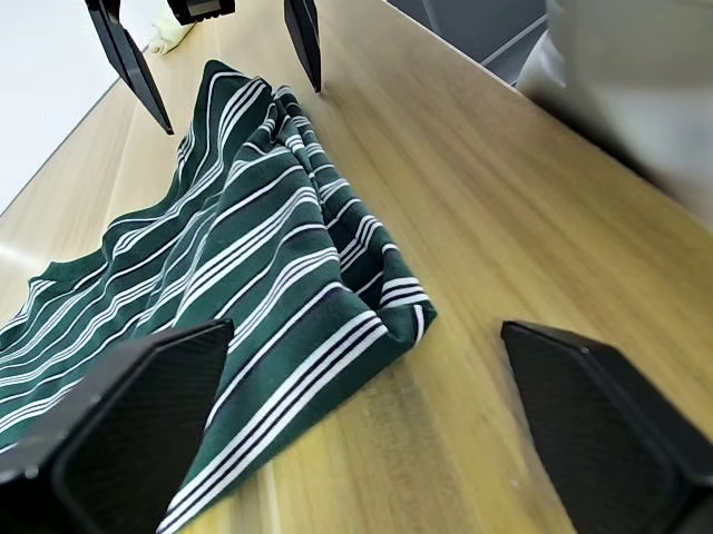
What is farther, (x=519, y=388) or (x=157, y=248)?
(x=157, y=248)

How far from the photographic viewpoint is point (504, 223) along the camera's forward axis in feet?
0.38

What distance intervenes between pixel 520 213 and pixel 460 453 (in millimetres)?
79

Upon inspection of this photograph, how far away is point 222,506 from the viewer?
0.12 meters

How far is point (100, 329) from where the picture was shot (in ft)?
0.67

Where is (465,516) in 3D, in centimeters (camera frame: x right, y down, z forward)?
(2.6, 5.8, 8.6)

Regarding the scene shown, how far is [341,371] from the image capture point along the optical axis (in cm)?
10.8

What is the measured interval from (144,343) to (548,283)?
106mm

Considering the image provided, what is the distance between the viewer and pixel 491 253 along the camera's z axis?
113mm

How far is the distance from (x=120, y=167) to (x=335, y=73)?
28.8 centimetres

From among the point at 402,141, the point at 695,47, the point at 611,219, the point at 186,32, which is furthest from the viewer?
the point at 186,32

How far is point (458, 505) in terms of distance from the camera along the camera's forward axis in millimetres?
88

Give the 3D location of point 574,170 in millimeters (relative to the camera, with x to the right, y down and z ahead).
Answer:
(71, -40, 112)

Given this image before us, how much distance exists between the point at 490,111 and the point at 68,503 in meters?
0.17

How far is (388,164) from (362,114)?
0.05 meters

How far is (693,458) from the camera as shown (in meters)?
0.05

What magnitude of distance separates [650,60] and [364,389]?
121mm

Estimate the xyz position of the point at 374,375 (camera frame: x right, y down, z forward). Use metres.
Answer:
(0.004, 0.028, 0.112)

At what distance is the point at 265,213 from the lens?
150mm

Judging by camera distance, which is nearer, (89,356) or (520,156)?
(520,156)

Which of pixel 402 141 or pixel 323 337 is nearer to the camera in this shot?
pixel 323 337

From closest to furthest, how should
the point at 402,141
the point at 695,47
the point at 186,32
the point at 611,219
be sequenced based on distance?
the point at 695,47 → the point at 611,219 → the point at 402,141 → the point at 186,32

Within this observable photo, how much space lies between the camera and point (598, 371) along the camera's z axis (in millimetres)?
61
